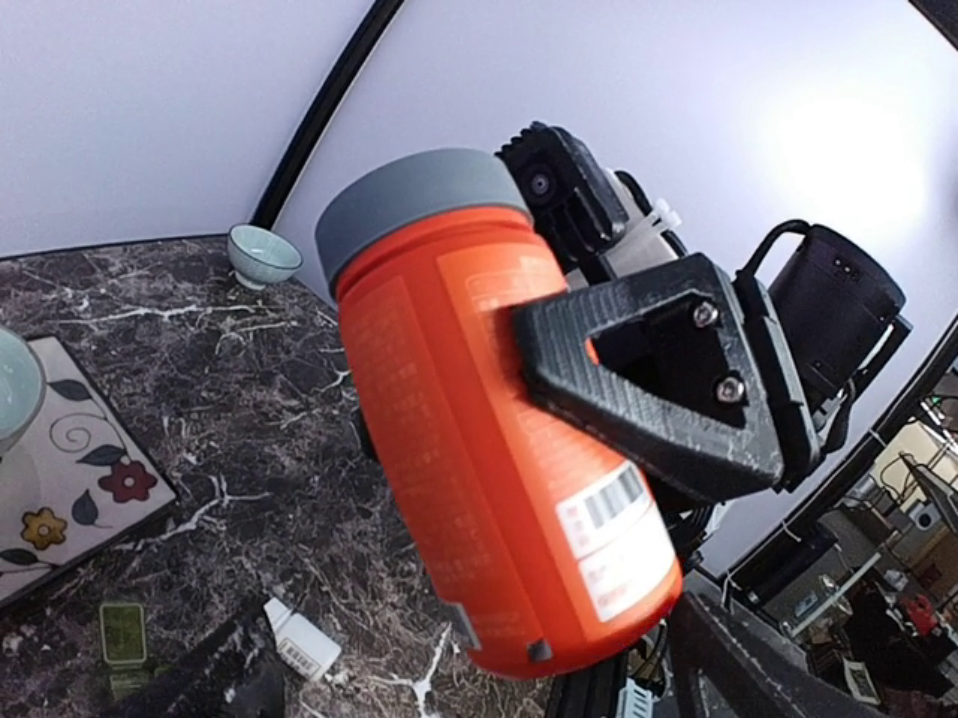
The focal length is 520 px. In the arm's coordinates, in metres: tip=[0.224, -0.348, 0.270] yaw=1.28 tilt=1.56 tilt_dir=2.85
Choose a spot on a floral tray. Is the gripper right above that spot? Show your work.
Floral tray: pixel (78, 482)
Where the gripper would land: (478, 634)
Gap right in the picture ≈ -0.181 m
Gap up in the picture ≈ 0.165 m
Picture right, in the arm's axes = (cos(yaw), sin(yaw)) = (cos(1.28), sin(1.28)) = (0.287, 0.958)
Picture up, in the arm's axes = (-sin(yaw), cos(yaw)) = (-0.958, 0.287)
Move = gap right × picture right + gap up × picture up = -0.181 × (0.287, 0.958) + 0.165 × (-0.958, 0.287) = (-0.210, -0.126) m
Target = tip + move = (0.224, -0.348) + (-0.210, -0.126) = (0.014, -0.474) m
Distance to move = √((-0.210)² + (-0.126)²) = 0.245 m
Lined up (within 0.02 m)? 0.245 ≥ 0.02, so no
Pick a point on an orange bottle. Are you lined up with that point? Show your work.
Orange bottle: pixel (536, 530)
Where the gripper would land: (478, 634)
Gap right in the picture ≈ -0.005 m (measured parallel to the ground, though from here the point appears right of the landing spot)
Gap up in the picture ≈ 0.005 m
Picture right, in the arm's axes = (cos(yaw), sin(yaw)) = (cos(1.28), sin(1.28)) = (0.287, 0.958)
Picture up, in the arm's axes = (-sin(yaw), cos(yaw)) = (-0.958, 0.287)
Move = gap right × picture right + gap up × picture up = -0.005 × (0.287, 0.958) + 0.005 × (-0.958, 0.287) = (-0.006, -0.003) m
Target = tip + move = (0.224, -0.348) + (-0.006, -0.003) = (0.218, -0.351) m
Distance to move = √((-0.006)² + (-0.003)²) = 0.007 m
Lined up (within 0.02 m)? 0.007 < 0.02, so yes
